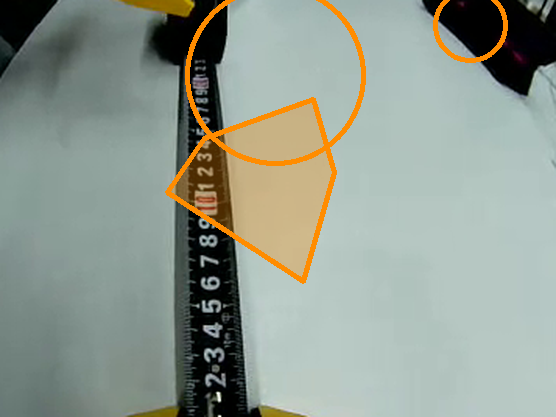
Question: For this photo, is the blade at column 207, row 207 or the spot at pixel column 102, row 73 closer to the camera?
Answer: The blade at column 207, row 207

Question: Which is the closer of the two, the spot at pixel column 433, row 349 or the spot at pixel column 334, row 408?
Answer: The spot at pixel column 334, row 408

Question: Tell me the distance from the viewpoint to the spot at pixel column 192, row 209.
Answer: 147 mm

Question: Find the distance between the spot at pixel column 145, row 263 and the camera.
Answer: 142 mm

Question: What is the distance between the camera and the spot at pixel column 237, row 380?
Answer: 105 mm

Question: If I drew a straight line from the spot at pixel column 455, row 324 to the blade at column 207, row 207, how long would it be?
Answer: 145 mm

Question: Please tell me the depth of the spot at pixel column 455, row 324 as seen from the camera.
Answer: 155 mm

